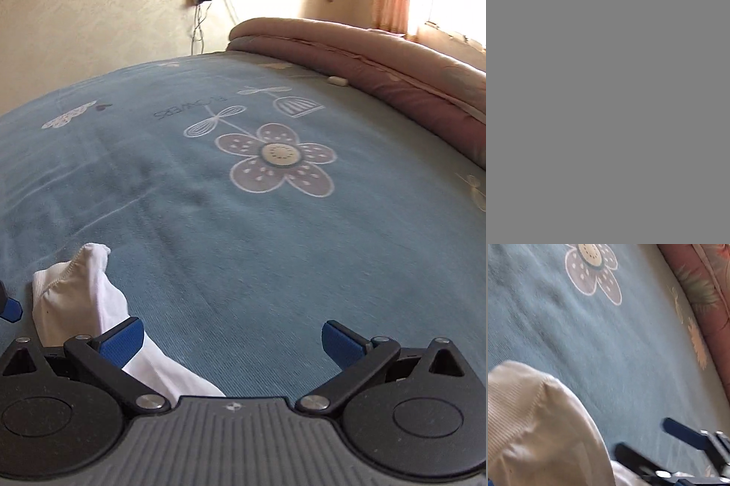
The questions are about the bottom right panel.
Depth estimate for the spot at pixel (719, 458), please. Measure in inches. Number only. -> 9.7
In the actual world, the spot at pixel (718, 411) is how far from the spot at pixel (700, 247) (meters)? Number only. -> 0.491
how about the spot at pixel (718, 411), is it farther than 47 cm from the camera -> yes
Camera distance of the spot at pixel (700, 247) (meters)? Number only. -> 0.740
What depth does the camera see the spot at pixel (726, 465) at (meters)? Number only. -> 0.223
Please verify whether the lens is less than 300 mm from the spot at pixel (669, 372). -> no
